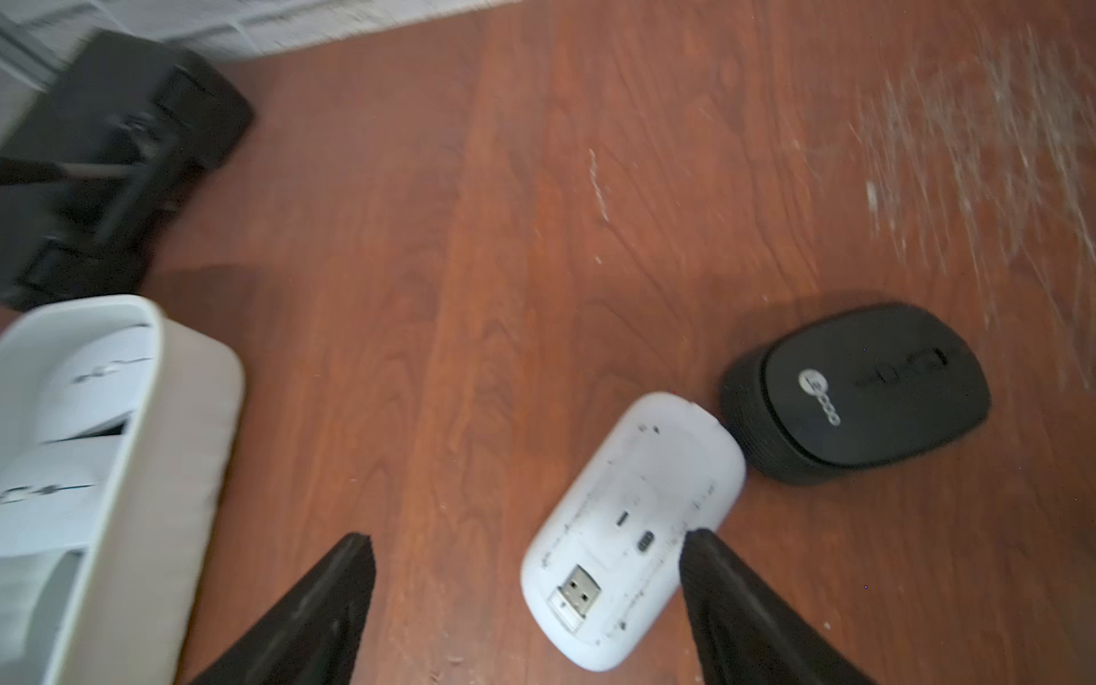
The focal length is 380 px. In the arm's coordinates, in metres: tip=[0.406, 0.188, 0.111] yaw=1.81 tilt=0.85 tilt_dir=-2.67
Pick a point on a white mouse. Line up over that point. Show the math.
White mouse: at (634, 534)
Spot straight below the gripper: (574, 528)
Error right in the image ~ 0.025 m
Error up in the image ~ -0.001 m
Image right, in the arm's axes = (cos(yaw), sin(yaw)) = (cos(1.81), sin(1.81)) = (-0.237, 0.972)
Image up, in the arm's axes = (-sin(yaw), cos(yaw)) = (-0.972, -0.237)
Move = error right * image right + error up * image up = 0.025 * (-0.237, 0.972) + (-0.001) * (-0.972, -0.237) = (-0.005, 0.025) m
New position = tip + move = (0.406, 0.188) + (-0.005, 0.025) = (0.401, 0.213) m
Distance to move = sqrt((-0.005)**2 + 0.025**2) = 0.025 m
Lined up already (within 0.02 m)? 0.025 >= 0.02, so no
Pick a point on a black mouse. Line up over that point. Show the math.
Black mouse: at (853, 391)
Spot straight below the gripper: (574, 528)
Error right in the image ~ 0.113 m
Error up in the image ~ 0.051 m
Image right, in the arm's axes = (cos(yaw), sin(yaw)) = (cos(1.81), sin(1.81)) = (-0.237, 0.972)
Image up, in the arm's axes = (-sin(yaw), cos(yaw)) = (-0.972, -0.237)
Move = error right * image right + error up * image up = 0.113 * (-0.237, 0.972) + 0.051 * (-0.972, -0.237) = (-0.076, 0.098) m
New position = tip + move = (0.406, 0.188) + (-0.076, 0.098) = (0.330, 0.286) m
Distance to move = sqrt((-0.076)**2 + 0.098**2) = 0.124 m
Lined up already (within 0.02 m)? 0.124 >= 0.02, so no
